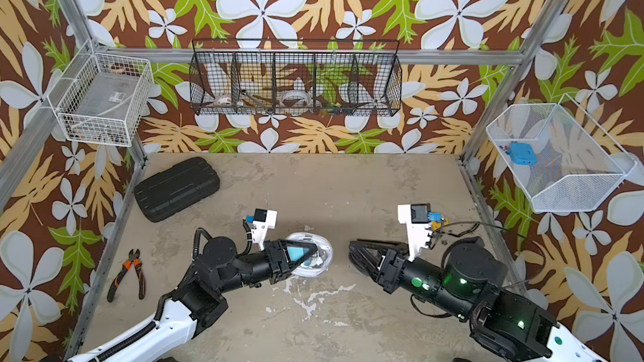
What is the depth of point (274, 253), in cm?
62.8
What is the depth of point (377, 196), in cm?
113.0
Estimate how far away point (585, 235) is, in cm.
76.7
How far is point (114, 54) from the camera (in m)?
0.927
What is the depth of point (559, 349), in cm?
44.6
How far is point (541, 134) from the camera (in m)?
0.904
